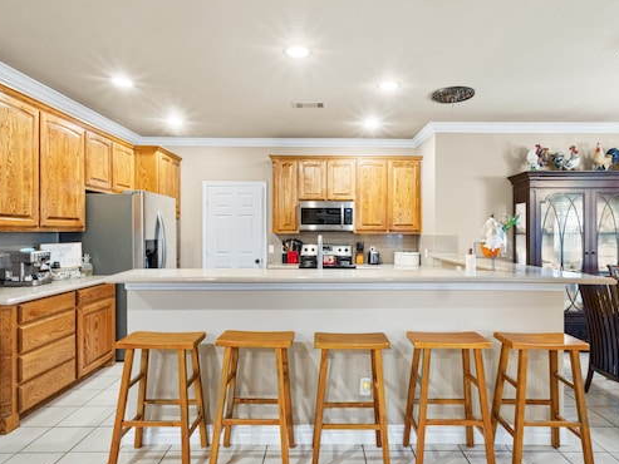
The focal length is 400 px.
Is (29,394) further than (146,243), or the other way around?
(146,243)

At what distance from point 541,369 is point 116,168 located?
4.39 meters

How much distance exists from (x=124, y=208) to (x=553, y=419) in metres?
3.93

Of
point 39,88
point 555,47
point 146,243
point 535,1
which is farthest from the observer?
point 146,243

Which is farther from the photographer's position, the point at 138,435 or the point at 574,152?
the point at 574,152

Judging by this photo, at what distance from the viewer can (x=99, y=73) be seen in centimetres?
323

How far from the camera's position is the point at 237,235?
5.47m

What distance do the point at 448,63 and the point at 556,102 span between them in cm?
161

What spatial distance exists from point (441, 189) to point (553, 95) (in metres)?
1.45

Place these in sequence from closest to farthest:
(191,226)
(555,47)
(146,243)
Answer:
1. (555,47)
2. (146,243)
3. (191,226)

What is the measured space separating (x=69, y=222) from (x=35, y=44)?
61.0 inches

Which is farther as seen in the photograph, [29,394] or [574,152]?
[574,152]

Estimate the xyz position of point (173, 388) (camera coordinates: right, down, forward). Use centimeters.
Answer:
(-84, 98, 250)

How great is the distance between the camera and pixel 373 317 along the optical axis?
2485 mm

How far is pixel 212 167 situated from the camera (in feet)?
18.0

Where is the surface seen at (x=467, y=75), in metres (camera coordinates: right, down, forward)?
(1.29, -1.27, 3.19)

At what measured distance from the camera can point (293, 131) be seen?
4969 millimetres

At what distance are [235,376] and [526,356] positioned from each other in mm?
1663

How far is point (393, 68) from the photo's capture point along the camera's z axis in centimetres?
306

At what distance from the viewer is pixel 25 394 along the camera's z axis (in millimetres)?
2792

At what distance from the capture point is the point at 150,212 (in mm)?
4222

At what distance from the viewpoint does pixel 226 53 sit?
2.85 m

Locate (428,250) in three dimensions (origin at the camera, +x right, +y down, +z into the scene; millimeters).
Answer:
(1482, 226, 4864)
